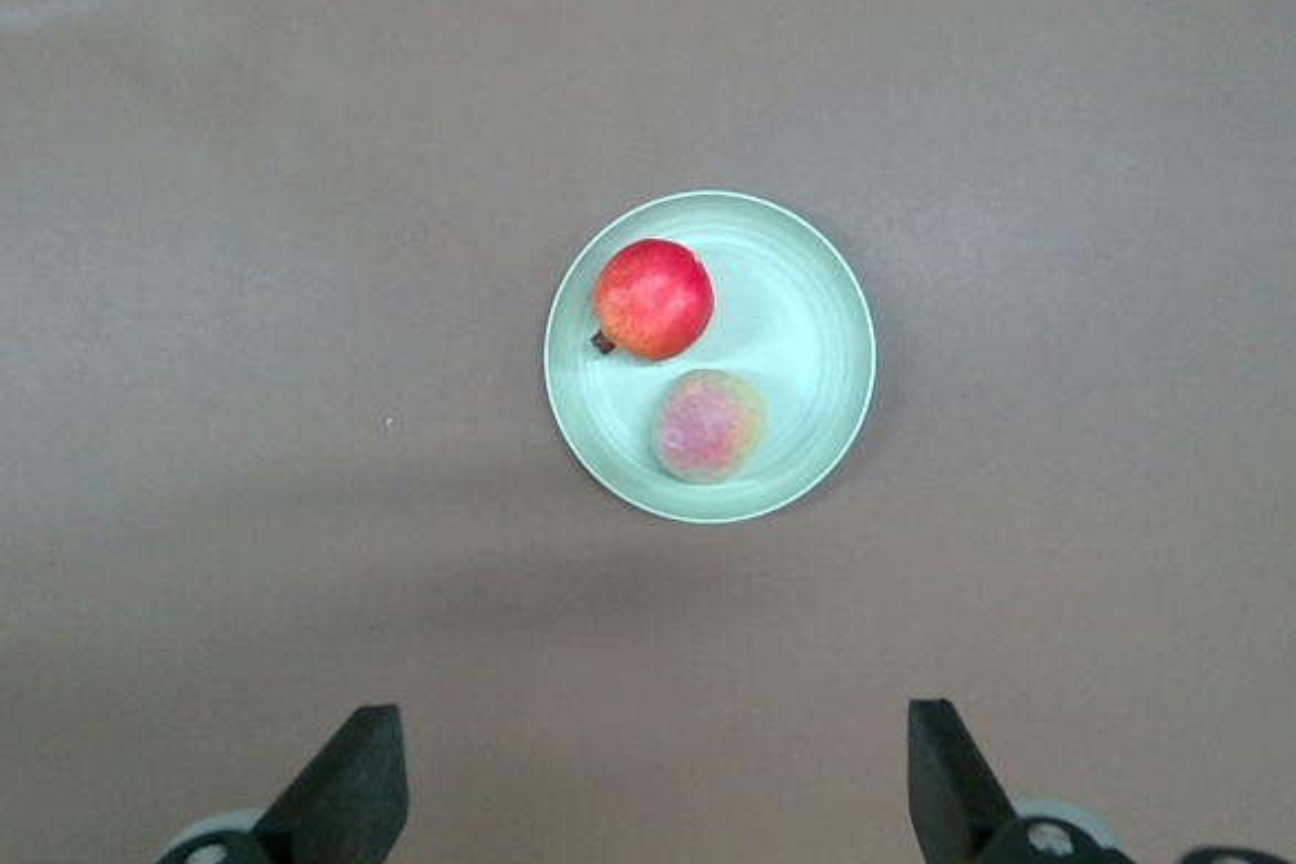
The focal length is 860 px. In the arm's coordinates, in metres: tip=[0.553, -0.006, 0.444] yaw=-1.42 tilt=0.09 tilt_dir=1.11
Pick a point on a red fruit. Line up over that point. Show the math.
Red fruit: pixel (655, 297)
Where the gripper would land: (735, 459)
Gap right in the image ≈ -0.048 m
Gap up in the image ≈ 0.104 m
Image right, in the arm's axes = (cos(yaw), sin(yaw)) = (cos(-1.42), sin(-1.42)) = (0.150, -0.989)
Image up, in the arm's axes = (-sin(yaw), cos(yaw)) = (0.989, 0.150)
Move = gap right · image right + gap up · image up = -0.048 · (0.150, -0.989) + 0.104 · (0.989, 0.150) = (0.096, 0.063) m
Goal = tip + move = (0.553, -0.006) + (0.096, 0.063) = (0.649, 0.057) m
Distance to move = √(0.096² + 0.063²) = 0.115 m
Lined up already (within 0.02 m)? 0.115 ≥ 0.02, so no
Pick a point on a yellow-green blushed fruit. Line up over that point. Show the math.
Yellow-green blushed fruit: pixel (711, 425)
Where the gripper would land: (735, 459)
Gap right in the image ≈ -0.016 m
Gap up in the image ≈ 0.024 m
Image right, in the arm's axes = (cos(yaw), sin(yaw)) = (cos(-1.42), sin(-1.42)) = (0.150, -0.989)
Image up, in the arm's axes = (-sin(yaw), cos(yaw)) = (0.989, 0.150)
Move = gap right · image right + gap up · image up = -0.016 · (0.150, -0.989) + 0.024 · (0.989, 0.150) = (0.021, 0.019) m
Goal = tip + move = (0.553, -0.006) + (0.021, 0.019) = (0.574, 0.013) m
Distance to move = √(0.021² + 0.019²) = 0.028 m
Lined up already (within 0.02 m)? 0.028 ≥ 0.02, so no
